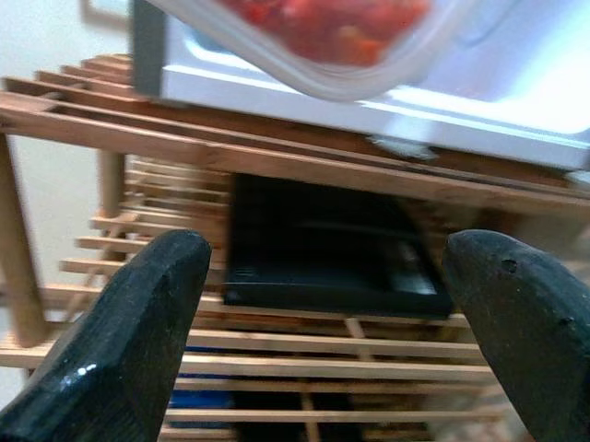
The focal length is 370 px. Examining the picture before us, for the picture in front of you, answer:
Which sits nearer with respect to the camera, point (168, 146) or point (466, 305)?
point (466, 305)

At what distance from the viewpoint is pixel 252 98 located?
249 mm

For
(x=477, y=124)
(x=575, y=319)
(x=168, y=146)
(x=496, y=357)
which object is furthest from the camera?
(x=477, y=124)

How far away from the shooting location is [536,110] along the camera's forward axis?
11.94 inches

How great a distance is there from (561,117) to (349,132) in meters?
0.183

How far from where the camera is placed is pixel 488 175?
0.927 feet

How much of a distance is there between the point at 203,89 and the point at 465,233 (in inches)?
8.01

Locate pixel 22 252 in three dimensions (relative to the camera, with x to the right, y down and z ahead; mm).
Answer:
(-205, 26, 275)

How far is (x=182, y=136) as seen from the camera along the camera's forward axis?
0.219 m

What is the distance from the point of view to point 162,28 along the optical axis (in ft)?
0.749

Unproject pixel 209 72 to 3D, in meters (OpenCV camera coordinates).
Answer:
(-0.058, -0.097, 0.245)

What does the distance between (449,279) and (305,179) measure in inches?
5.50

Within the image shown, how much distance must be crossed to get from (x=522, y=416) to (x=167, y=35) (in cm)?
25.4

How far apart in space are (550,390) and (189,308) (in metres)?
0.074

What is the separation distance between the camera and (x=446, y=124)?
0.268 metres

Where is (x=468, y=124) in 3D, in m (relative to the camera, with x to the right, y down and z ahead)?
(0.126, -0.069, 0.272)

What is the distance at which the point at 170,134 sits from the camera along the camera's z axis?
0.218 metres

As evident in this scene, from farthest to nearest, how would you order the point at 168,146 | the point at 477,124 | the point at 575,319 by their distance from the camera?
the point at 477,124 → the point at 168,146 → the point at 575,319

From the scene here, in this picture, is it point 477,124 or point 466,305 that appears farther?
point 477,124

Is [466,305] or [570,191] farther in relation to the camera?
[570,191]

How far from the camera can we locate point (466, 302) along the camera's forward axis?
0.093 m

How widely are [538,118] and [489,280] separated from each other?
283 mm

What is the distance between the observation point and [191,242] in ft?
0.292
